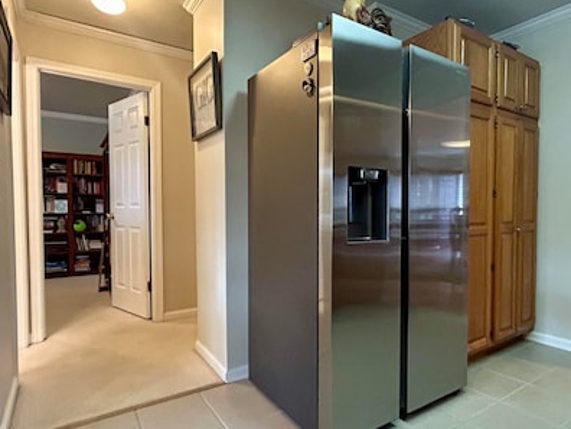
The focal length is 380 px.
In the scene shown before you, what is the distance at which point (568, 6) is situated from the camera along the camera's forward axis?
2.44 m

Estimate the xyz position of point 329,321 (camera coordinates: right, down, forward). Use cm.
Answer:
(20, 45, 159)

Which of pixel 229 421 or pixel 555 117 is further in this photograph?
pixel 555 117

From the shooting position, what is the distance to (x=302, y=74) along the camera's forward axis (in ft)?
5.75

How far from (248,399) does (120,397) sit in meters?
0.70

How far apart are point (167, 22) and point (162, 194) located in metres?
1.43

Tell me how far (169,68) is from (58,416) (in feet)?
9.36

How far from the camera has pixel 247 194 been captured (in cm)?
245

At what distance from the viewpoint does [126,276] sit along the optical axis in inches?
163

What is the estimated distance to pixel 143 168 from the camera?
379cm

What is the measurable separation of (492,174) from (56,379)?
3018 millimetres

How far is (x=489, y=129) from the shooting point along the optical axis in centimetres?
232

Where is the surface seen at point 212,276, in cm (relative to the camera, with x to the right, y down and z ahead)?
(-45, 42, 266)

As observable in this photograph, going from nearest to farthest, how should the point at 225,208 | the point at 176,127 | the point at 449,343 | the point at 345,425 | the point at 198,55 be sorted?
the point at 345,425
the point at 449,343
the point at 225,208
the point at 198,55
the point at 176,127

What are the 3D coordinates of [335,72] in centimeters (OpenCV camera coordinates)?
(22, -58, 155)

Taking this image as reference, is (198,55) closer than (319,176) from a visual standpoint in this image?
No

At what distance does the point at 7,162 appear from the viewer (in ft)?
8.19

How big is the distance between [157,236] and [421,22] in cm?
293

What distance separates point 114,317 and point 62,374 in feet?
4.40

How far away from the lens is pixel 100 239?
692 centimetres

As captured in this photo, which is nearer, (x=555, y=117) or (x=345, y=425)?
(x=345, y=425)

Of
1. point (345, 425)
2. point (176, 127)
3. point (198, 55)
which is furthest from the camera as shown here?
point (176, 127)

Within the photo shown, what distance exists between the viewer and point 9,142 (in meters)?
2.58
